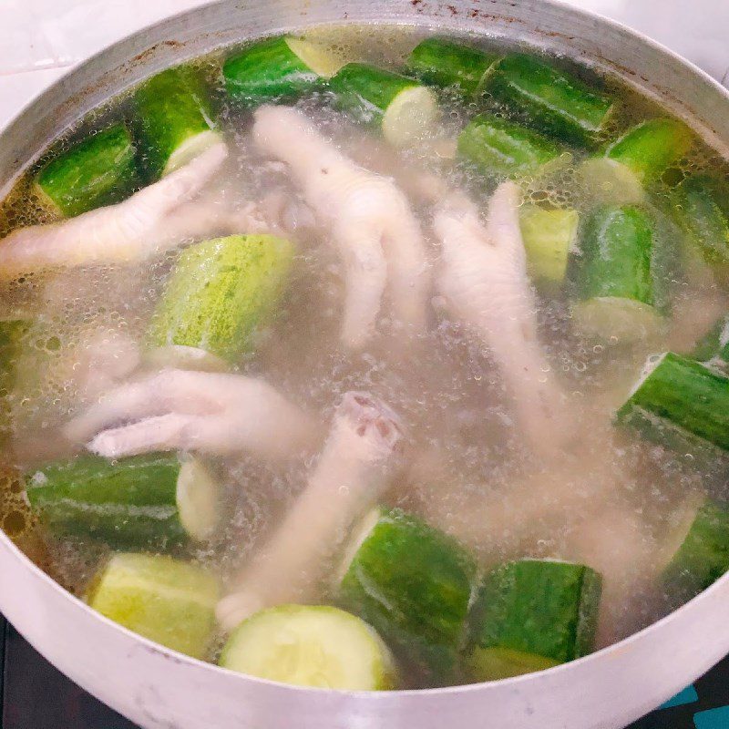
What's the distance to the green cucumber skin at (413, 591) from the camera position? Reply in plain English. Depth: 35.6 cm.
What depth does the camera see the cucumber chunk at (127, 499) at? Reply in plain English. 37.2 cm.
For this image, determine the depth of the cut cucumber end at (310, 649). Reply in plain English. About 34.2 cm from the camera.
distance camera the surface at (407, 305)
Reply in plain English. 42.9 cm.
